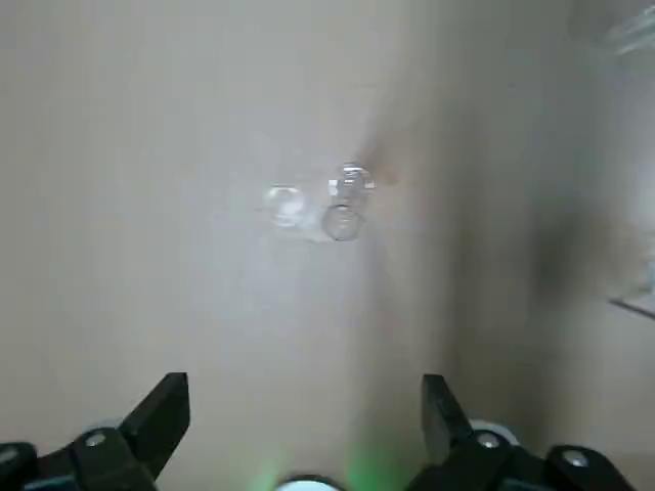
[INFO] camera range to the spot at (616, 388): 61 cm
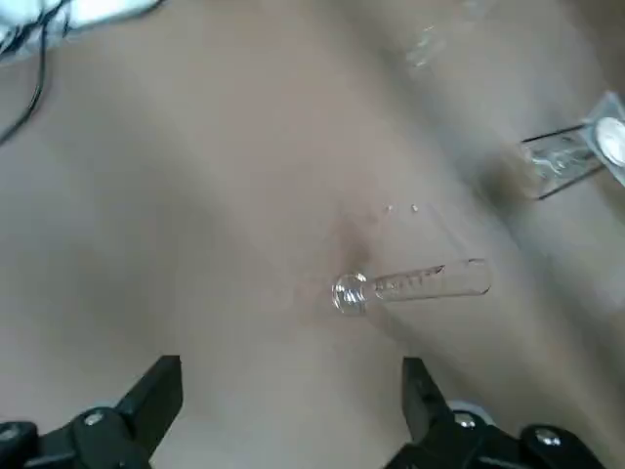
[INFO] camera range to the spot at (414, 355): 55 cm
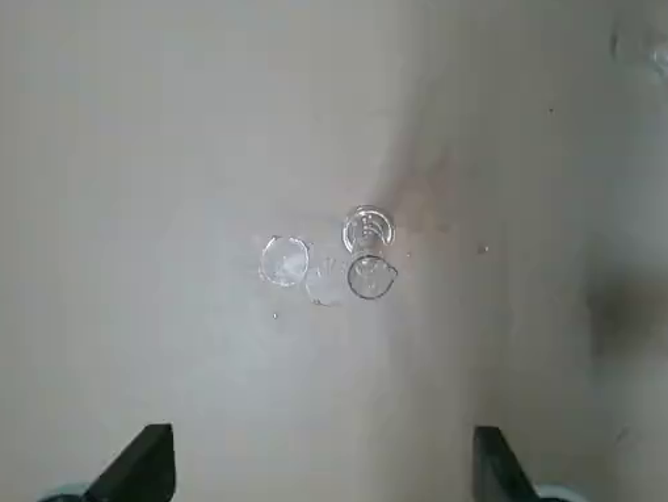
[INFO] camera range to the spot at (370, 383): 60 cm
